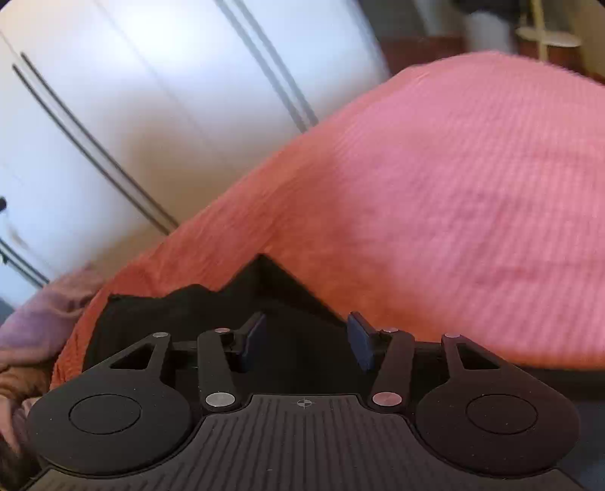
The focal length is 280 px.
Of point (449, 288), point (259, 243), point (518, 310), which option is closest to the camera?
point (518, 310)

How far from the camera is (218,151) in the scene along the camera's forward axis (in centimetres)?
112.5

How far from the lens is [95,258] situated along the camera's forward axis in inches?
44.99

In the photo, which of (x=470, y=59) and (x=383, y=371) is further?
(x=470, y=59)

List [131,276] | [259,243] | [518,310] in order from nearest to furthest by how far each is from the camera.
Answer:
[518,310] < [259,243] < [131,276]

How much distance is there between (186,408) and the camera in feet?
0.169

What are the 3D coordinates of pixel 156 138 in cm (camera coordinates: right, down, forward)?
(-61.9, -48.0, 97.9)

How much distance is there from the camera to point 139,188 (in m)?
1.068

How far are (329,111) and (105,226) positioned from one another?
1180 mm

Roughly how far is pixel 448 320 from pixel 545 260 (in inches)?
3.32

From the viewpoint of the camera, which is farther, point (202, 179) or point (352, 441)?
point (202, 179)

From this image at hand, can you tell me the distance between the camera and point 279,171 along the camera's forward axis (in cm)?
38.6

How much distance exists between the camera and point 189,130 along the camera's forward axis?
1.020 meters

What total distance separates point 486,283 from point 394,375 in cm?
13.6

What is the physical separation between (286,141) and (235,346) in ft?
4.117

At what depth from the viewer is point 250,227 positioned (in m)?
0.340

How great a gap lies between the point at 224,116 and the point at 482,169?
108.7 cm

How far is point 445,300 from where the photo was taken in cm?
17.0

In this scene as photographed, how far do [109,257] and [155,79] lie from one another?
875 mm

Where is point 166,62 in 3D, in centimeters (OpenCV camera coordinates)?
(-54.2, -74.2, 81.0)

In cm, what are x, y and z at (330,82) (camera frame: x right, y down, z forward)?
(10.5, -77.5, 111.0)

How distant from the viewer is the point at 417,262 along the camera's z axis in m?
0.198

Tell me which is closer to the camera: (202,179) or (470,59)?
(470,59)
